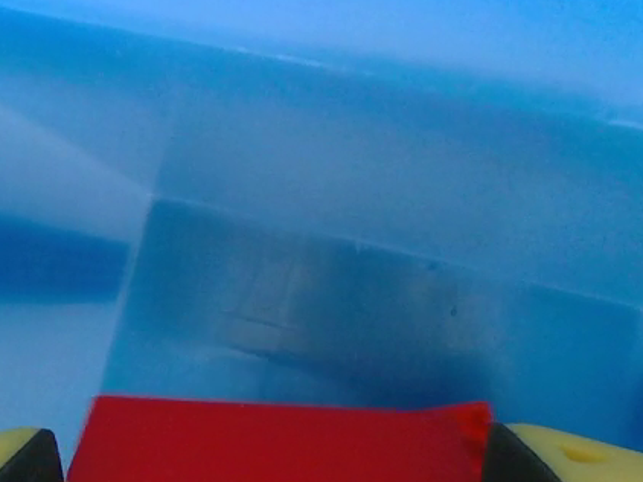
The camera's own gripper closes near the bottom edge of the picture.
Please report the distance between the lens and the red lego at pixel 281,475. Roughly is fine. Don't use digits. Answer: ten centimetres
